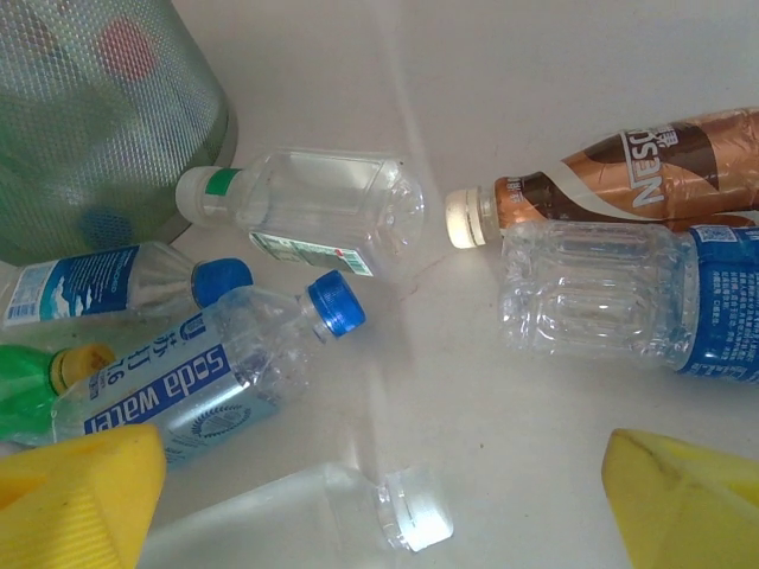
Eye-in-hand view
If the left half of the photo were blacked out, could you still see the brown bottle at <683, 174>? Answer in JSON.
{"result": "yes"}

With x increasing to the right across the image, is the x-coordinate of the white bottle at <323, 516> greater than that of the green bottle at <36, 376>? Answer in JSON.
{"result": "yes"}

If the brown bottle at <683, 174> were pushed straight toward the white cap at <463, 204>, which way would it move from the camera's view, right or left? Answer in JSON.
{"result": "left"}

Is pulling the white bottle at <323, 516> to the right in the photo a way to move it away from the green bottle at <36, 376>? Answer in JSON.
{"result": "yes"}

